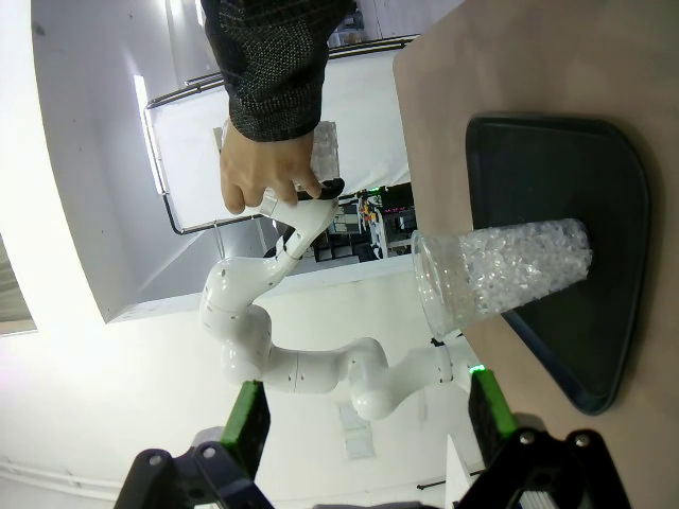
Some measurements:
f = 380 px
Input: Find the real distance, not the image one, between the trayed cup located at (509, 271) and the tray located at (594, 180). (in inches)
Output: 4 in
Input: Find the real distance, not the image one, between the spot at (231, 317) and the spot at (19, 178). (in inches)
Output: 85 in
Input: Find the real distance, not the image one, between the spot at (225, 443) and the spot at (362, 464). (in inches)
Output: 107 in
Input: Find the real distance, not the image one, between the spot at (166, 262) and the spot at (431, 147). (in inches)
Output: 113 in
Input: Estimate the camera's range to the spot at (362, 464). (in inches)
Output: 96 in
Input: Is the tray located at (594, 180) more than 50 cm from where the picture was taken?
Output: No
